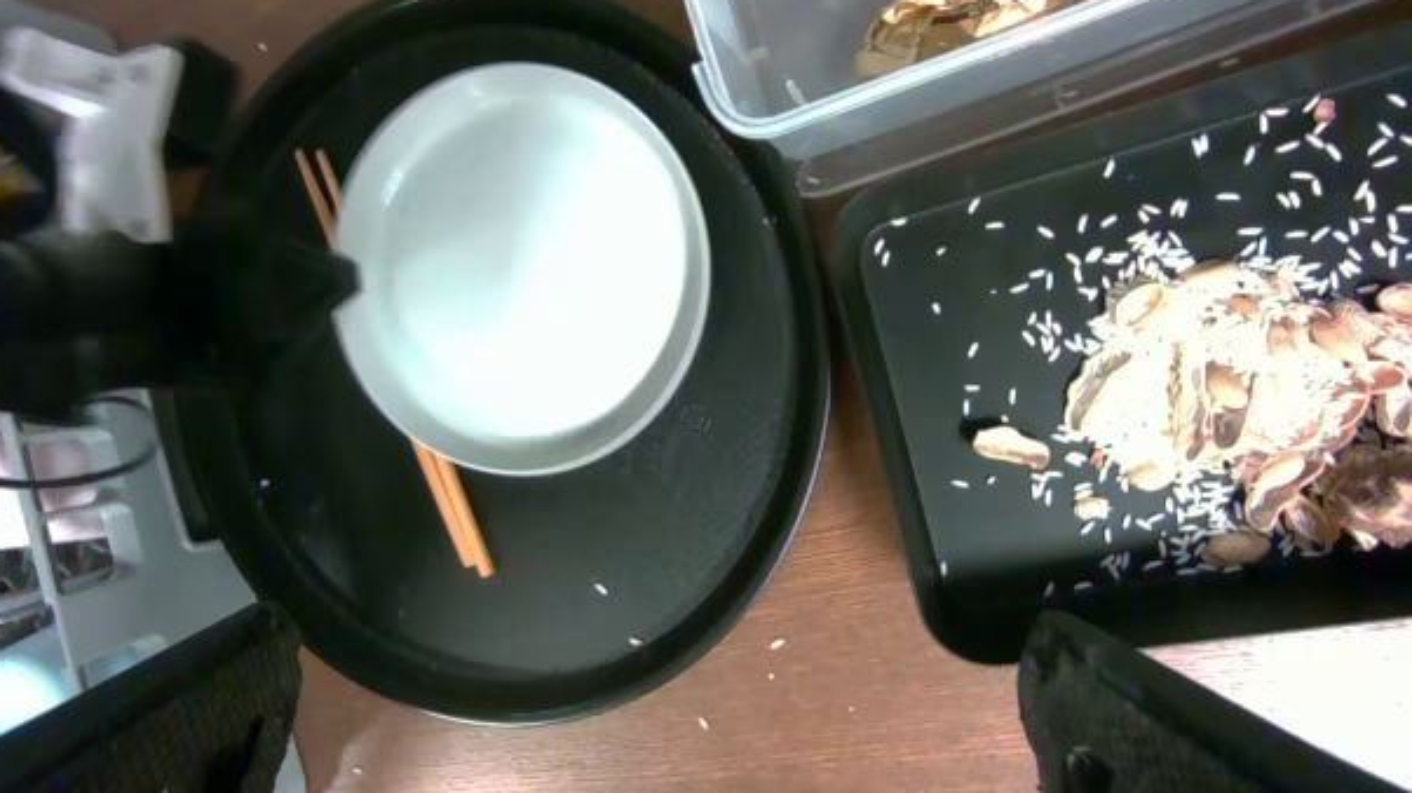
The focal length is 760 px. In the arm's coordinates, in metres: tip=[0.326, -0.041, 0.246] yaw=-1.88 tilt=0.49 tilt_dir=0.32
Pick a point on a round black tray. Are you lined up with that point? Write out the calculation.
Round black tray: at (639, 543)
Going straight down, the gripper lands at: (825, 434)
Error right in the image: about -0.088 m
Error up in the image: about -0.057 m
Image right, in the arm's axes = (cos(yaw), sin(yaw)) = (cos(-1.88), sin(-1.88)) = (-0.304, -0.953)
Image up, in the arm's axes = (-sin(yaw), cos(yaw)) = (0.953, -0.304)
Move = error right * image right + error up * image up = -0.088 * (-0.304, -0.953) + (-0.057) * (0.953, -0.304) = (-0.028, 0.101) m
Goal = tip + move = (0.326, -0.041) + (-0.028, 0.101) = (0.298, 0.060) m
Length of the move = sqrt((-0.028)^2 + 0.101^2) = 0.105 m
Lined up (within 0.02 m)? 0.105 >= 0.02, so no
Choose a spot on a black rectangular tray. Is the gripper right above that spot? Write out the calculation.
Black rectangular tray: at (1002, 557)
Going straight down, the gripper lands at: (825, 434)
Error right in the image: about 0.073 m
Error up in the image: about -0.050 m
Image right, in the arm's axes = (cos(yaw), sin(yaw)) = (cos(-1.88), sin(-1.88)) = (-0.304, -0.953)
Image up, in the arm's axes = (-sin(yaw), cos(yaw)) = (0.953, -0.304)
Move = error right * image right + error up * image up = 0.073 * (-0.304, -0.953) + (-0.050) * (0.953, -0.304) = (-0.070, -0.054) m
Goal = tip + move = (0.326, -0.041) + (-0.070, -0.054) = (0.256, -0.095) m
Length of the move = sqrt((-0.070)^2 + (-0.054)^2) = 0.088 m
Lined up (within 0.02 m)? 0.088 >= 0.02, so no
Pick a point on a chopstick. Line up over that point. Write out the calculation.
Chopstick: at (439, 475)
Going straight down, the gripper lands at: (825, 434)
Error right in the image: about -0.195 m
Error up in the image: about -0.031 m
Image right, in the arm's axes = (cos(yaw), sin(yaw)) = (cos(-1.88), sin(-1.88)) = (-0.304, -0.953)
Image up, in the arm's axes = (-sin(yaw), cos(yaw)) = (0.953, -0.304)
Move = error right * image right + error up * image up = -0.195 * (-0.304, -0.953) + (-0.031) * (0.953, -0.304) = (0.030, 0.195) m
Goal = tip + move = (0.326, -0.041) + (0.030, 0.195) = (0.356, 0.154) m
Length of the move = sqrt(0.030^2 + 0.195^2) = 0.197 m
Already lined up (within 0.02 m)? 0.197 >= 0.02, so no
